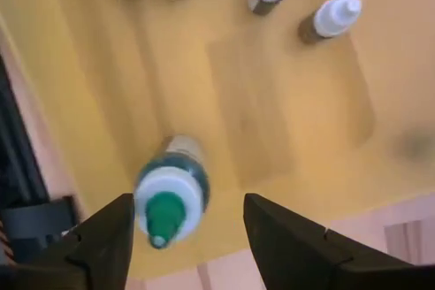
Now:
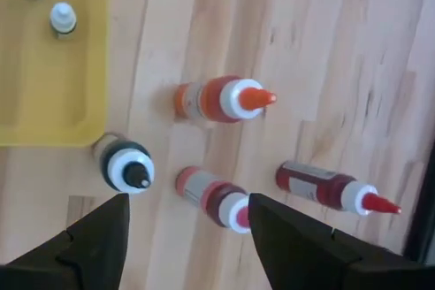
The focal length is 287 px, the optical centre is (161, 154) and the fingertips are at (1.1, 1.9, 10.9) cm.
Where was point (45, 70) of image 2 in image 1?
[307, 91]
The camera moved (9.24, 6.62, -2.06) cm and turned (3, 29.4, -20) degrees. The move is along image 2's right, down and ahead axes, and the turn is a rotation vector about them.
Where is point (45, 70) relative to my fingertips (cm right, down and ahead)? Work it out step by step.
In image 1: (307, 91)
Lens distortion: small
Corrected for the turn = (307, 91) rotated by (-3, -29.4, 20) degrees = (159, 136)
Shift in x = 159 - 45 = 114 px
Pixels from centre = 159 - 161 = -2 px
Depth = (focal length * move right - pixels from centre * move ahead) / shift = (287 * 9.24 - (-2) * (-2.06)) / 114 = (2651.88 - 4.12) / 114 = 2647.76 / 114 = 23.2 cm
Right of the camera = (x - centre x) * depth / focal length = (45 - 161) * 23.2 / 287 = -9.4 cm
Down from the camera = (y - centre y) * depth / focal length = (70 - 154) * 23.2 / 287 = -6.8 cm
Offset = (right, down, depth) - fingertips = (-9.4, -6.8, 23.2) - (1.1, 1.9, 10.9) = (-10.5, -8.7, 12.3) cm
Between the fingers? no
